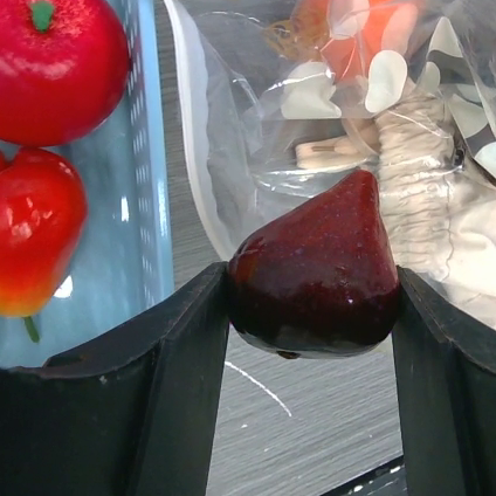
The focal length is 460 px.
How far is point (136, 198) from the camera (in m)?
0.249
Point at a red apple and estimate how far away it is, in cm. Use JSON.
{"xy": [27, 39], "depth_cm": 16.7}
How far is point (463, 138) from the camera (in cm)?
27.4
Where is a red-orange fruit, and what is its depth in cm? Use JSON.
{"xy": [4, 233], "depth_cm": 18.0}
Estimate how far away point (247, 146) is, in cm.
26.6
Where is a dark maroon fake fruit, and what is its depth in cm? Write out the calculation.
Pixel: (316, 274)
Edge pixels: (228, 291), (391, 254)
Apparent size = sqrt((391 - 228)**2 + (291 - 254)**2) = 167 px
Real size ~ 4.7 cm
Depth = focal length * real size / apparent size = 460 * 4.7 / 167 = 12.9 cm
